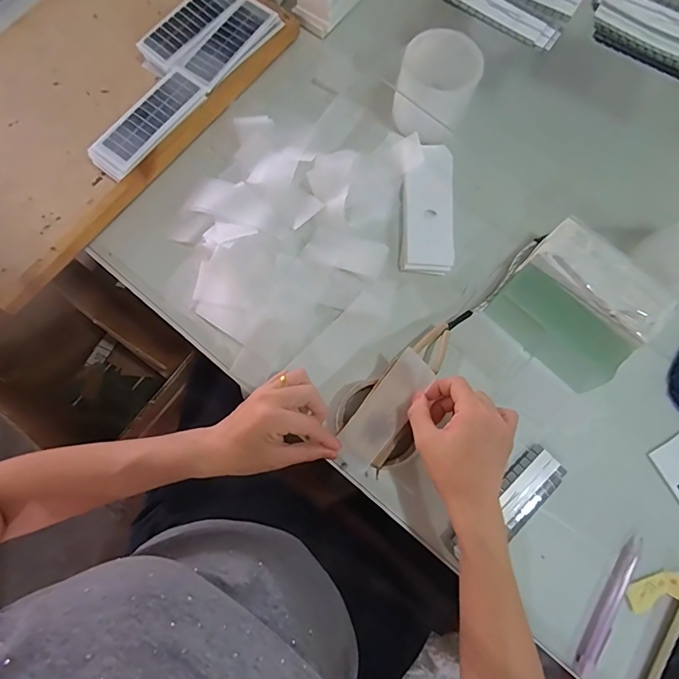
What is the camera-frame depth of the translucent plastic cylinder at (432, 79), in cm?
51.6
